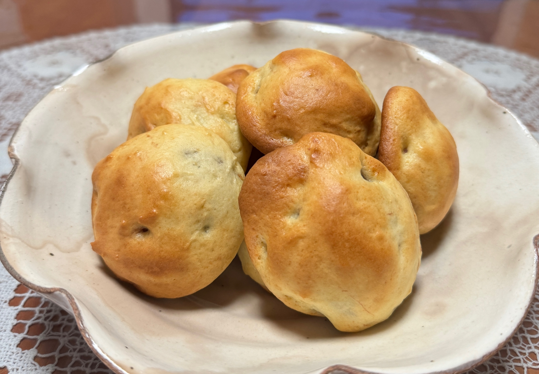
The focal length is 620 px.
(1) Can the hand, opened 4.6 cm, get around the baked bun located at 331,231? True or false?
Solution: false
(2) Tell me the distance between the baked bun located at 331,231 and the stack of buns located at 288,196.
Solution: approx. 2 cm
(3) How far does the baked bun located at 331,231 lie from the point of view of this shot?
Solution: approx. 22 cm
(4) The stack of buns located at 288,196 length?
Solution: approx. 15 cm
